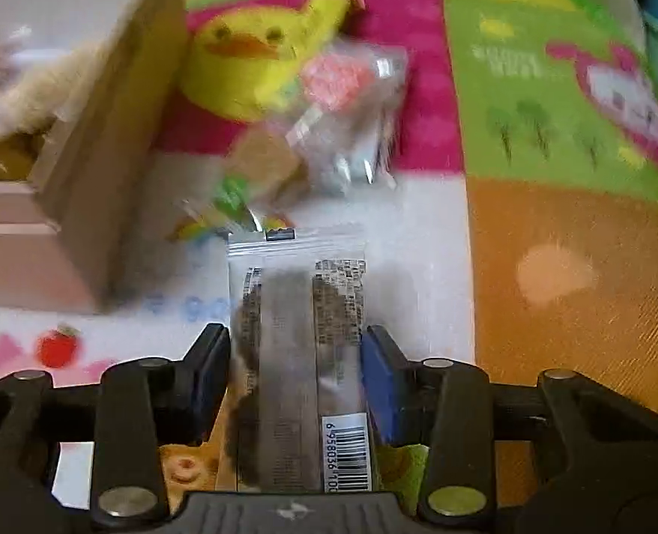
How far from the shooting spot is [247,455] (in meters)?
0.125

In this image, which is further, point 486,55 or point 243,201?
point 486,55

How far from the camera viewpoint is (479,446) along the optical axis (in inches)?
2.83

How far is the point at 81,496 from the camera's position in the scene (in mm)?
161

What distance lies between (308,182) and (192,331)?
8.3 cm

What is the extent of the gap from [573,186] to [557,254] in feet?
0.151

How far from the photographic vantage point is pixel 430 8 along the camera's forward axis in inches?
14.07

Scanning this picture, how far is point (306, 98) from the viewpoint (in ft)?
0.805

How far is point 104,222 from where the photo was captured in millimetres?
203

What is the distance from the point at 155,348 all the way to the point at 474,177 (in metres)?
0.159

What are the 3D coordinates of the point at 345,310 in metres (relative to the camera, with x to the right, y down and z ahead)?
(0.004, 0.011, 0.138)

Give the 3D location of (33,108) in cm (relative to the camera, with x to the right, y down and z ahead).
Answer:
(-14.0, -7.3, 23.1)

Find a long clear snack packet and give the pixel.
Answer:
(300, 337)

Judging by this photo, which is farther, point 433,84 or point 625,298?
point 433,84

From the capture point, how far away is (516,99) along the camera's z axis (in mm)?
290

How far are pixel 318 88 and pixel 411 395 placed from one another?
0.181 metres

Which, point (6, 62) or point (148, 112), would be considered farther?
point (6, 62)

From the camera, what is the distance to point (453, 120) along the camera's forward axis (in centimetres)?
27.7
